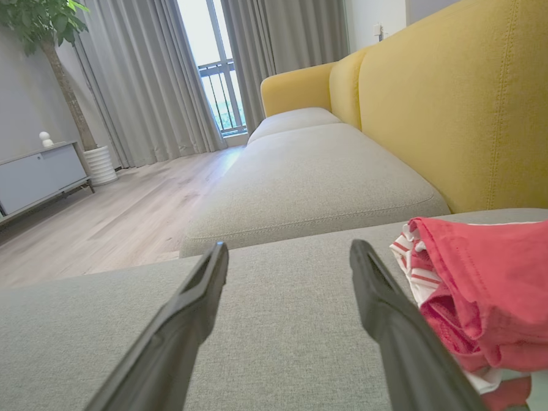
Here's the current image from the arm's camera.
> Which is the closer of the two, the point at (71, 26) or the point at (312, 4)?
point at (71, 26)
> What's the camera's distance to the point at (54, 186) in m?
2.46
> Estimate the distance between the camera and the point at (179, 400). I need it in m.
0.07
